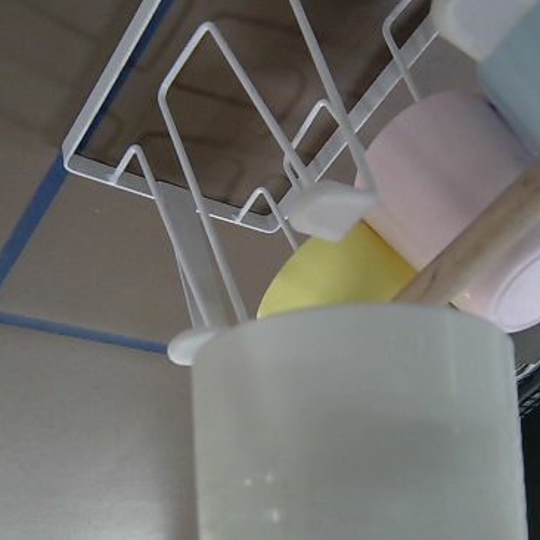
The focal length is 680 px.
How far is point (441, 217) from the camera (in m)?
0.26
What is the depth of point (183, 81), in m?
0.33
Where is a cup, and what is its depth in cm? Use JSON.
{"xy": [359, 459], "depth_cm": 10.7}
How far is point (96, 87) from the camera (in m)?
0.32
